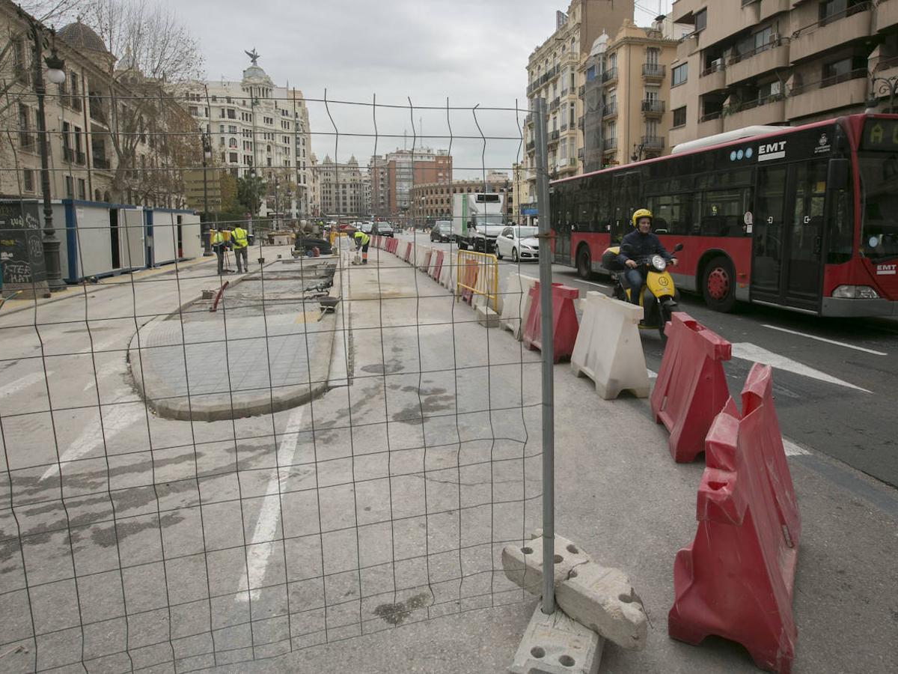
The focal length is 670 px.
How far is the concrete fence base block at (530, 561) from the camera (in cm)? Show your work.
Edges: (501, 559), (590, 559)
Physical size: about 39.1 cm
Size in pixels = 590 - 501 = 89 px
Depth = focal length * physical size / size in pixels = 670 * 39.1 / 89 = 294.3 cm
